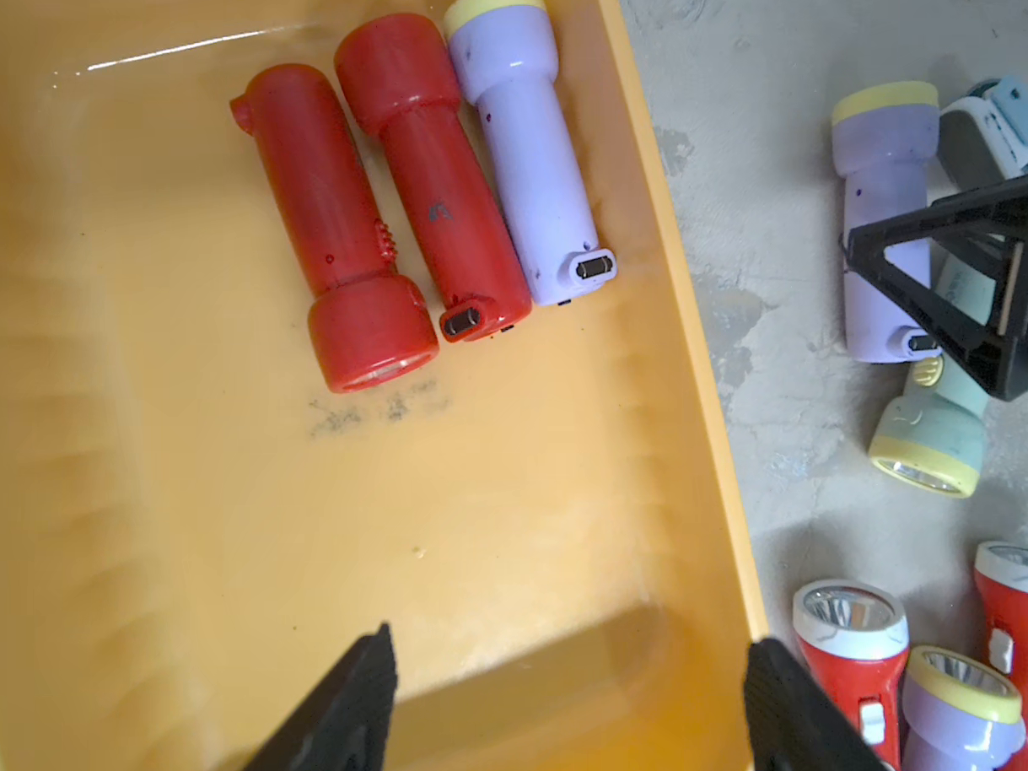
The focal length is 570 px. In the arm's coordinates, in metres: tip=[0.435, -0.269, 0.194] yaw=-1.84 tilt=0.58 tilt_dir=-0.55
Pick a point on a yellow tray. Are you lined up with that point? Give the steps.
Yellow tray: at (186, 473)
Spot straight below the gripper: (513, 502)
Offset right in the image ≈ -0.136 m
Offset up in the image ≈ 0.015 m
Image right, in the arm's axes = (cos(yaw), sin(yaw)) = (cos(-1.84), sin(-1.84)) = (-0.266, -0.964)
Image up, in the arm's axes = (-sin(yaw), cos(yaw)) = (0.964, -0.266)
Move = offset right * image right + offset up * image up = -0.136 * (-0.266, -0.964) + 0.015 * (0.964, -0.266) = (0.051, 0.127) m
Target = tip + move = (0.435, -0.269) + (0.051, 0.127) = (0.486, -0.142) m
Distance to move = sqrt(0.051^2 + 0.127^2) = 0.137 m
Lined up (within 0.02 m)? 0.137 >= 0.02, so no
